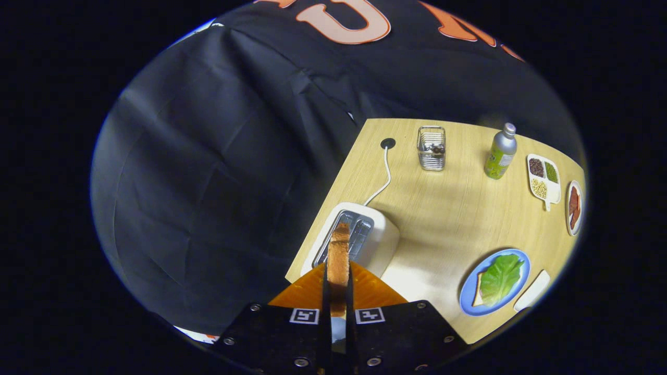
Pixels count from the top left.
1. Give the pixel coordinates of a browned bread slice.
(340, 255)
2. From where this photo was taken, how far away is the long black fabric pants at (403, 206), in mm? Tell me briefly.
I don't see any long black fabric pants in this image.
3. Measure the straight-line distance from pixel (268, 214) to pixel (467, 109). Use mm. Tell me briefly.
Just about 972 mm.
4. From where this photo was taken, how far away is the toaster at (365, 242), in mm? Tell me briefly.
284 mm, roughly.
